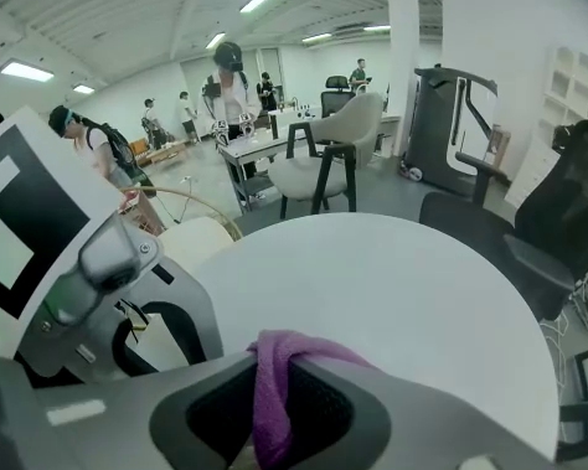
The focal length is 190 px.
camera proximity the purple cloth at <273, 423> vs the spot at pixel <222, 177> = purple cloth at <273, 423>
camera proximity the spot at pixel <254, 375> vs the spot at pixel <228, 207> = spot at pixel <254, 375>
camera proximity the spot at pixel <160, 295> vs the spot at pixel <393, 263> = spot at pixel <160, 295>
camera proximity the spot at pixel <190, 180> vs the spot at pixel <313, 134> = spot at pixel <313, 134>
